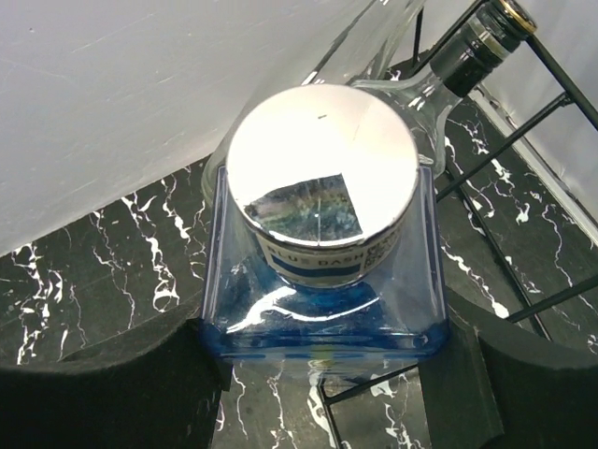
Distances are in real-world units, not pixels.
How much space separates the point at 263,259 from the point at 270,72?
36.9cm

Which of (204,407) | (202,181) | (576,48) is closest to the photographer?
(204,407)

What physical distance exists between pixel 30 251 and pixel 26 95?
190 mm

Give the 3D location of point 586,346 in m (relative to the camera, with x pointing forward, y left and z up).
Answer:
(0.317, -0.240, -0.102)

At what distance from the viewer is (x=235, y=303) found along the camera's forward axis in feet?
0.330

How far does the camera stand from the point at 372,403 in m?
0.333

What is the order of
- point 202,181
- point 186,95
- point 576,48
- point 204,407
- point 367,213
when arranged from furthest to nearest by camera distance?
point 202,181, point 186,95, point 576,48, point 204,407, point 367,213

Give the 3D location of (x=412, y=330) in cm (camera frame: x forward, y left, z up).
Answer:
(9.5, -2.7, -2.5)

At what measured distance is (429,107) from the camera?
0.232 metres

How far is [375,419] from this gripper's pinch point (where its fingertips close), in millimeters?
236

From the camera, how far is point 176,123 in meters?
0.434

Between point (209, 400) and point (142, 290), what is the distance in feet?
1.111

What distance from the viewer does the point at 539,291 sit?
34.1 cm

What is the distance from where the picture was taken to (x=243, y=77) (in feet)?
1.384

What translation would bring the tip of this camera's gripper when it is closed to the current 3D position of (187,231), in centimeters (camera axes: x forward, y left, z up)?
(28.5, 12.0, 1.2)

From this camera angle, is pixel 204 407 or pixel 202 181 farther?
pixel 202 181

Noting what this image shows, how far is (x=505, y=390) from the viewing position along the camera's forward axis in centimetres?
6.5

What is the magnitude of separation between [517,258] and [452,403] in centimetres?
30.9

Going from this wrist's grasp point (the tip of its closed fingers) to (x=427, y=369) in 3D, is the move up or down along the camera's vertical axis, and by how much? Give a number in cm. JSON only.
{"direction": "down", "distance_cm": 2.5}

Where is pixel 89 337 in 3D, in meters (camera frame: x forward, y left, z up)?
(0.408, 0.203, -0.110)

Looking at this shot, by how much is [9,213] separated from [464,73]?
17.50 inches

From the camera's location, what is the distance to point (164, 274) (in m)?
0.419

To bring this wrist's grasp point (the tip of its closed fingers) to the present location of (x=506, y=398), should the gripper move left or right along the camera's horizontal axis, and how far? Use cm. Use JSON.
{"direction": "right", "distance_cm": 3.1}

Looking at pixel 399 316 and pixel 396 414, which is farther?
pixel 396 414

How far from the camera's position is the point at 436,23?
0.454 metres

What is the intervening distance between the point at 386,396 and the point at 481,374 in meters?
0.283

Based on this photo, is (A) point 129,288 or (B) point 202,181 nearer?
(A) point 129,288
